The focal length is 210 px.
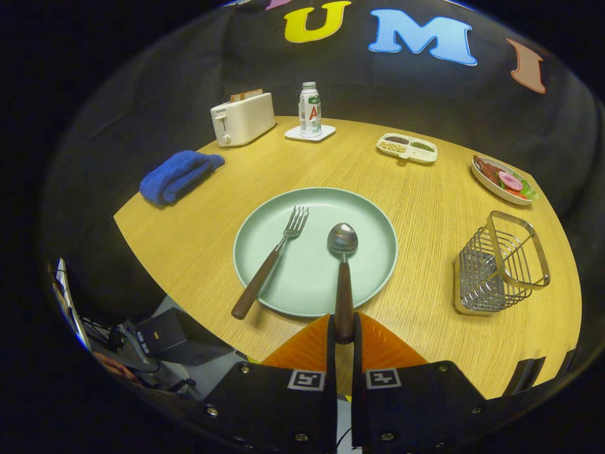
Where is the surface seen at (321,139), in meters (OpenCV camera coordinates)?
(0.042, -0.273, 0.512)

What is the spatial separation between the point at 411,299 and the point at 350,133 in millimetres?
547

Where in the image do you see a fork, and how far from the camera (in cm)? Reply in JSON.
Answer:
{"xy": [273, 260], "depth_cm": 22.6}

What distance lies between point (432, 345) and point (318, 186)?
33.1 centimetres

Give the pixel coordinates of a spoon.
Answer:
[343, 264]

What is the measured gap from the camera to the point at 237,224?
32.1cm

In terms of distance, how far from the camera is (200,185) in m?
0.43

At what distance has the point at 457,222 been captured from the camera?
0.865ft

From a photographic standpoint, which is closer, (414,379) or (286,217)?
(414,379)

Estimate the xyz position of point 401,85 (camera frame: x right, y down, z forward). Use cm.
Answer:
(28.4, -54.2, 46.0)

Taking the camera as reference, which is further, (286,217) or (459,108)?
(459,108)

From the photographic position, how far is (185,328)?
1.744 ft

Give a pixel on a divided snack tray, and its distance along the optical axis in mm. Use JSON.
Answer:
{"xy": [407, 147], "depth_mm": 429}

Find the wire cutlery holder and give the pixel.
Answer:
(499, 264)

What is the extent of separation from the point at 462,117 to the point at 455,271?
60.3cm

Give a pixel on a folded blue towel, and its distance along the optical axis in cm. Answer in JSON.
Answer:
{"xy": [179, 174], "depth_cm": 37.6}

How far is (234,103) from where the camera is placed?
458 millimetres

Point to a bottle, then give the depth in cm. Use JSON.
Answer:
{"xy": [309, 109], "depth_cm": 48.6}

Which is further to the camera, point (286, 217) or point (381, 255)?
point (286, 217)

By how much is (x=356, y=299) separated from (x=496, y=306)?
169mm

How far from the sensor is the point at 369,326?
110 mm

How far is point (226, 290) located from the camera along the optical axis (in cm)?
24.0

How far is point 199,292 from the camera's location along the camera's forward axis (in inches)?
9.49
